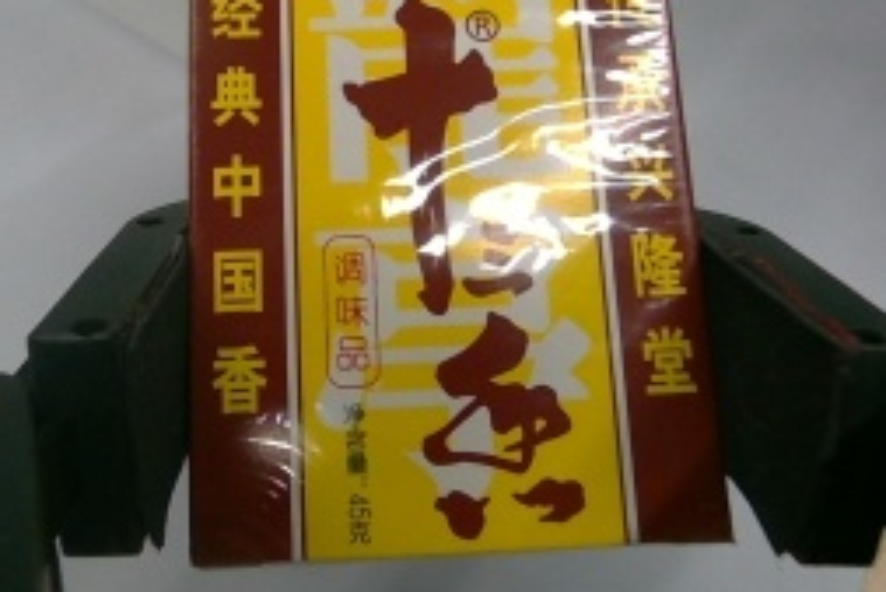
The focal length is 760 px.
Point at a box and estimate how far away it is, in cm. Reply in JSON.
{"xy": [453, 397], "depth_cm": 7.7}
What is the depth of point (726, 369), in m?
0.077
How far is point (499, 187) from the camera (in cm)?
8.1
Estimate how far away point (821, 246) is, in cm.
19.3
